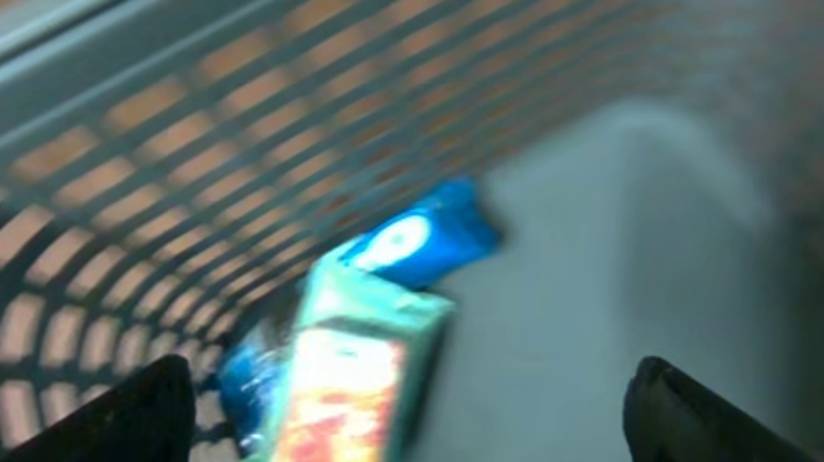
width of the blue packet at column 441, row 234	47 mm
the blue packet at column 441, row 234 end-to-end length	80 mm
